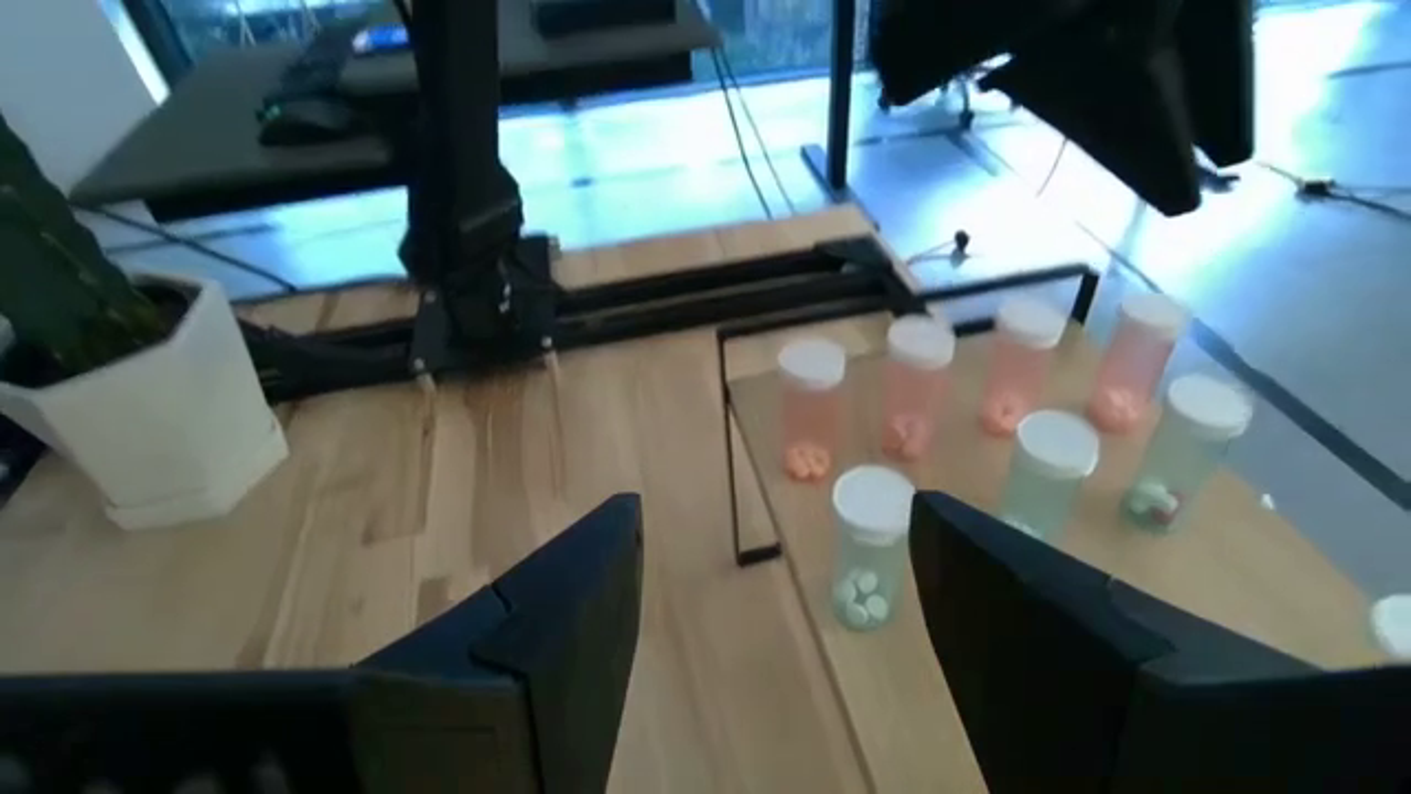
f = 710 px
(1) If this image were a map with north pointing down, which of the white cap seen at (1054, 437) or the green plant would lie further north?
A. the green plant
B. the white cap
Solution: B. the white cap
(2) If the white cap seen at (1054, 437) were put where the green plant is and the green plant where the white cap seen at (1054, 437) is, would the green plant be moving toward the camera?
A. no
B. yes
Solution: B. yes
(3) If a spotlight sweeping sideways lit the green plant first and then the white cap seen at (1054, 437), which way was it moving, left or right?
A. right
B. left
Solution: A. right
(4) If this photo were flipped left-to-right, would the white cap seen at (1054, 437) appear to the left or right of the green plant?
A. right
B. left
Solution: B. left
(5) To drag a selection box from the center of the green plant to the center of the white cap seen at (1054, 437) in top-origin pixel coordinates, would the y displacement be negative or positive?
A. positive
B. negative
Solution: A. positive
